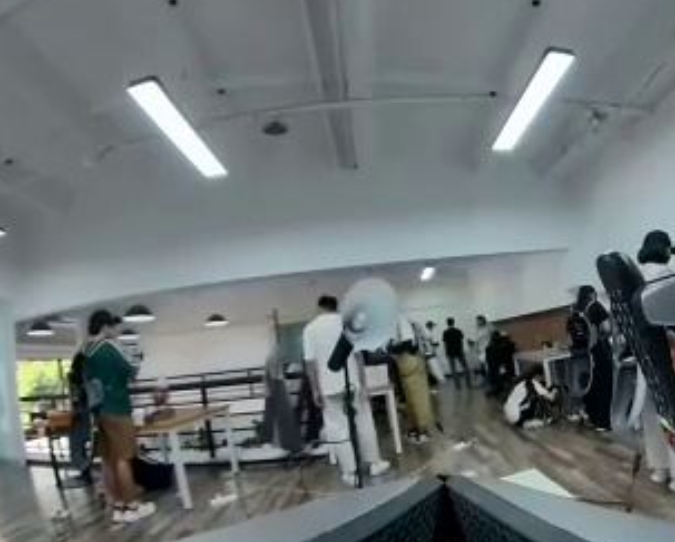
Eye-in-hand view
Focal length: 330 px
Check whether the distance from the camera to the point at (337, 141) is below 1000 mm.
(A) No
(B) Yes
A

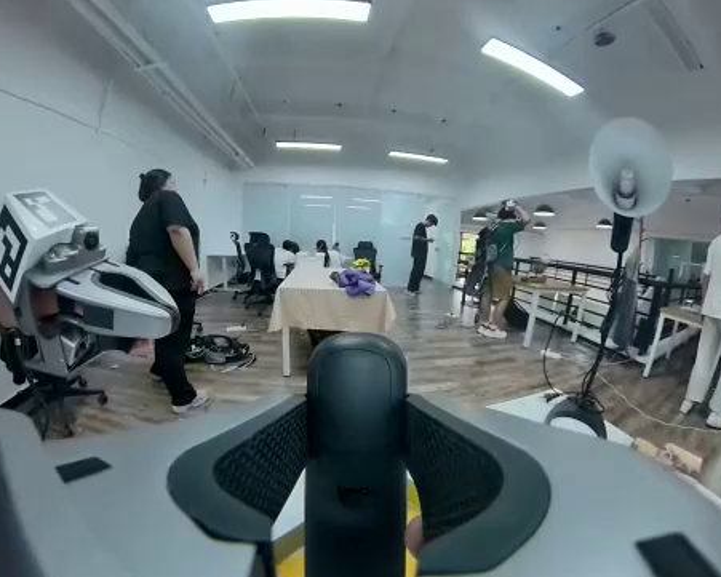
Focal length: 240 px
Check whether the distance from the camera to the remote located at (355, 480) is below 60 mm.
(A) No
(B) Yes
A

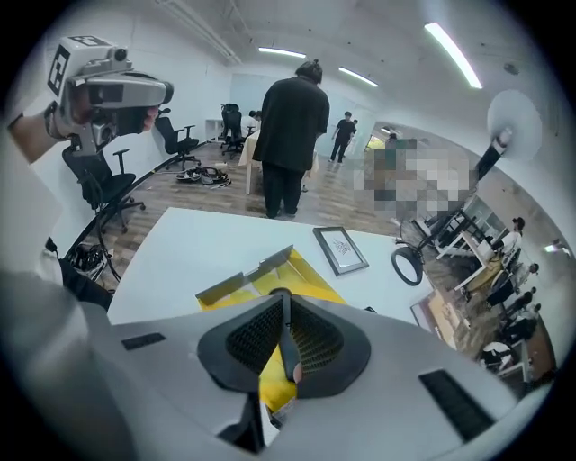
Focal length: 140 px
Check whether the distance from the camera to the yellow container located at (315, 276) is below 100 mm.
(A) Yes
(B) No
B

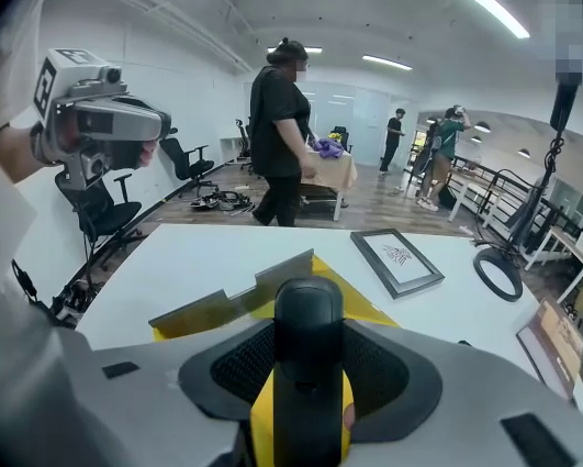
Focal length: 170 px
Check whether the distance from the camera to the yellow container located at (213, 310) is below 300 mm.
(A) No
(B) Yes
B

